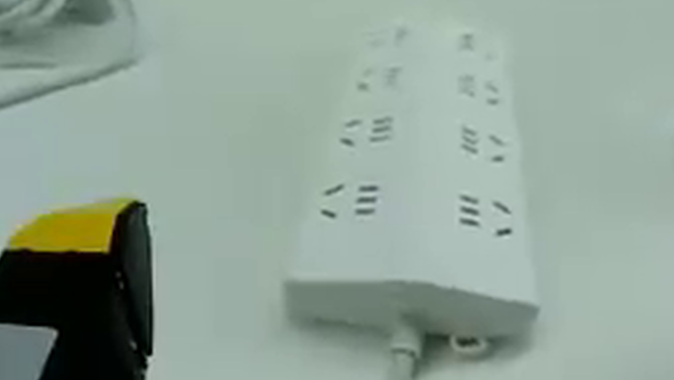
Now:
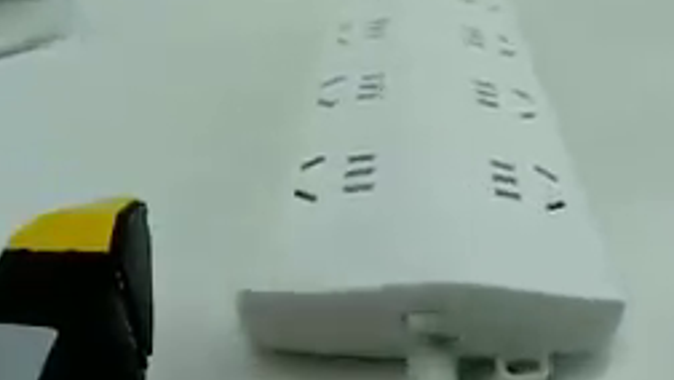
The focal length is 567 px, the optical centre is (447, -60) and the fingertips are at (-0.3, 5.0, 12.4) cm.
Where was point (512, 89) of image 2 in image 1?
[489, 136]
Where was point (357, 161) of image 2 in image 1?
[365, 191]
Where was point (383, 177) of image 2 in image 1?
[383, 205]
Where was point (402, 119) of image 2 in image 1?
[402, 158]
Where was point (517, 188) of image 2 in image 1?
[477, 218]
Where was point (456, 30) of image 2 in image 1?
[453, 79]
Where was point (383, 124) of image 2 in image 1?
[387, 162]
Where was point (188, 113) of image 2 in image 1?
[239, 137]
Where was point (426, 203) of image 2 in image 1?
[410, 226]
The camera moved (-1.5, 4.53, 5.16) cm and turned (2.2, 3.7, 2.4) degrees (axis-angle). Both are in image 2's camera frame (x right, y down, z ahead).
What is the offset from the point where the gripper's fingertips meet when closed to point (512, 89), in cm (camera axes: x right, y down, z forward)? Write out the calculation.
Match in image 1: (489, 136)
Lens distortion: too large to triangulate
Depth ~ 19.7 cm
Right of the camera = (x - centre x) * depth / focal length = (512 - 447) * 19.7 / 567 = 2.3 cm
Down from the camera = (y - centre y) * depth / focal length = (89 - (-60)) * 19.7 / 567 = 5.2 cm
From the fingertips = (right, down, depth) - fingertips = (2.3, 5.2, 19.7) - (-0.3, 5.0, 12.4) = (2.6, 0.2, 7.3) cm
Would the fingertips close on that exact spot? no
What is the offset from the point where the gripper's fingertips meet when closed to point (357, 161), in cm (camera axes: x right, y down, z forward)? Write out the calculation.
Match in image 1: (365, 191)
Lens distortion: too large to triangulate
Depth ~ 14.5 cm
Right of the camera ~ -2.5 cm
Down from the camera ~ 6.0 cm
From the fingertips = (right, down, depth) - fingertips = (-2.5, 6.0, 14.5) - (-0.3, 5.0, 12.4) = (-2.2, 1.0, 2.1) cm
Would the fingertips close on that exact spot? no
